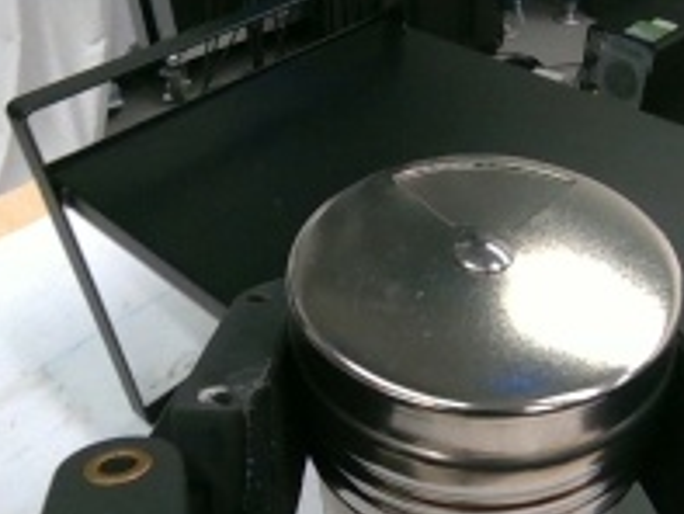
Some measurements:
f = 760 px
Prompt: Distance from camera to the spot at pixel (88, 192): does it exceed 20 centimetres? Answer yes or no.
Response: Yes.

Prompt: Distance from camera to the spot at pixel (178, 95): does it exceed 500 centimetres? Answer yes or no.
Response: No.

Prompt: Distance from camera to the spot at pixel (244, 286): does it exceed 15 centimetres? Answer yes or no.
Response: Yes.

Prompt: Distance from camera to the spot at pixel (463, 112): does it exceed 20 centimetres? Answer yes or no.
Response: Yes.

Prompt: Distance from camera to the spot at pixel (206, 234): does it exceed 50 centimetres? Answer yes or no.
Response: No.

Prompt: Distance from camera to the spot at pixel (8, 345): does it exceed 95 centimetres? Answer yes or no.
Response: No.

